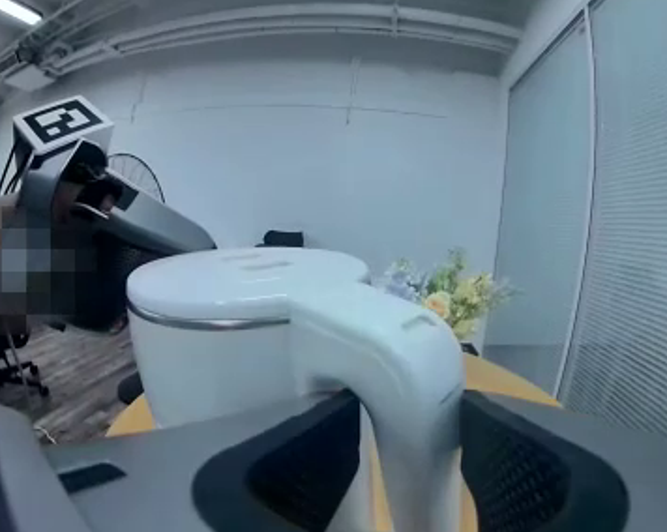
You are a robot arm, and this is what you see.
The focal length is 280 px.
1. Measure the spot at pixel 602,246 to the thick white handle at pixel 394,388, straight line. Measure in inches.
48.3 in
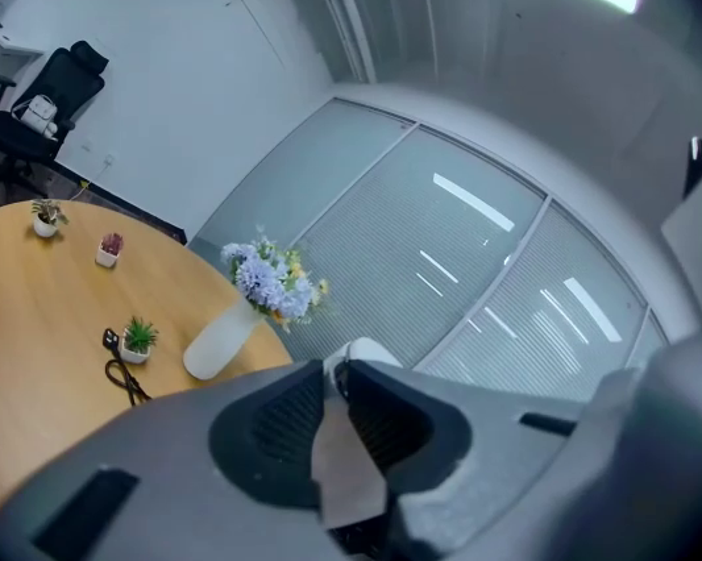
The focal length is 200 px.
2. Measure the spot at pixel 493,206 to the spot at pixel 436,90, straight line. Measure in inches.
52.8 in
